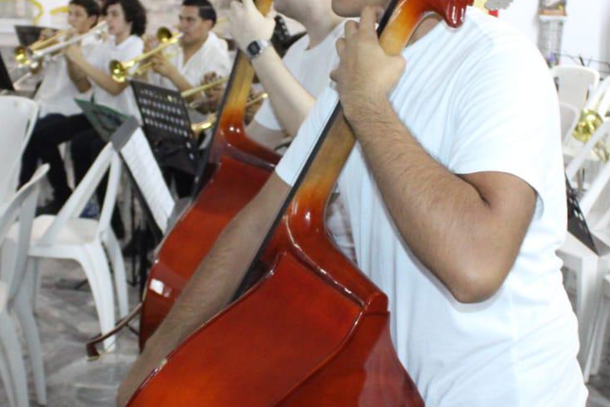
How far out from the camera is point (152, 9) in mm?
11096

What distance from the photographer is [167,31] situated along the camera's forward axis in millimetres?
6018

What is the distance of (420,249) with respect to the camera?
1037 millimetres

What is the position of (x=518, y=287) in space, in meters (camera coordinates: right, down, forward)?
(0.25, 0.10, 1.19)

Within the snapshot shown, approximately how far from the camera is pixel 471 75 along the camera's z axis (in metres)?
1.13

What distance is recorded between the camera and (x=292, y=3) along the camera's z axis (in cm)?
217

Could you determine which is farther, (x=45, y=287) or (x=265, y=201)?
(x=45, y=287)

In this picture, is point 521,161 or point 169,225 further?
point 169,225

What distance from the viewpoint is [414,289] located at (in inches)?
48.0

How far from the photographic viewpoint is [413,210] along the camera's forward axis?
3.37ft

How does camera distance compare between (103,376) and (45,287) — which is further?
(45,287)

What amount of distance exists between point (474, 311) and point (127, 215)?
16.3 feet

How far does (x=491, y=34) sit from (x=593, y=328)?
2.88 metres

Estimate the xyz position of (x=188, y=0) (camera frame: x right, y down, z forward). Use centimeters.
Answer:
(-60, -105, 509)

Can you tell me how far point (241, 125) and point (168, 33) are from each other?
385 centimetres

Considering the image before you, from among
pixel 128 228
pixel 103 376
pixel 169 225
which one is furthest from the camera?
pixel 128 228

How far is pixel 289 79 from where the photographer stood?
2103mm

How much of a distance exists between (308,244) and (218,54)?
4.00 m

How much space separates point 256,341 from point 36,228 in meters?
2.93

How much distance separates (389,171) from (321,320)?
0.21 meters

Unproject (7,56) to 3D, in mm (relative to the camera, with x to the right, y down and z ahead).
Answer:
(-2817, -1391, 9237)

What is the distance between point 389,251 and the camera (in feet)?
4.10

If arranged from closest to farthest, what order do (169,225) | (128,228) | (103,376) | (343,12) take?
(343,12) < (169,225) < (103,376) < (128,228)
